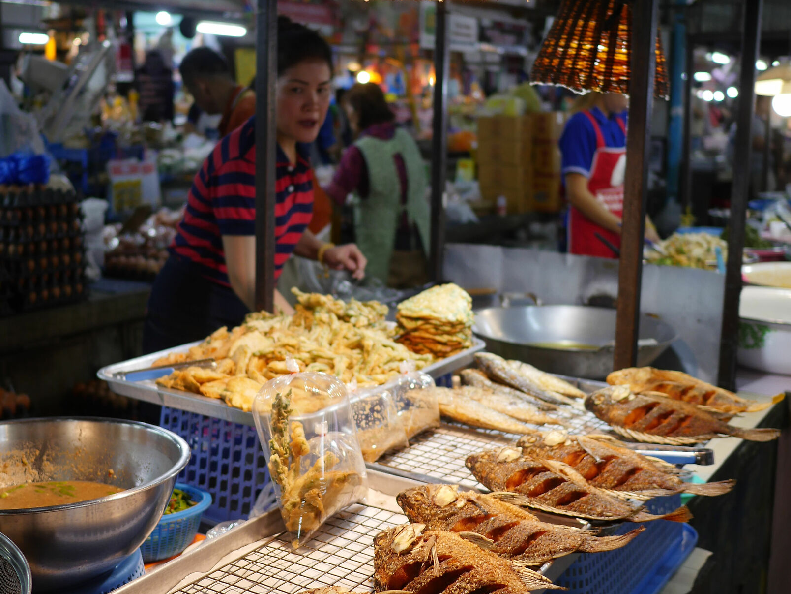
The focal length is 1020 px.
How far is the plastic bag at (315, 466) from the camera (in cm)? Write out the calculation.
Opposite edges: (278, 376), (316, 529)
Real span ≈ 19.8 cm
Apparent span = sqrt((316 - 278)^2 + (529 - 376)^2) = 158 px
Depth = focal length * real span / apparent span = 1020 * 19.8 / 158 = 127.8 cm
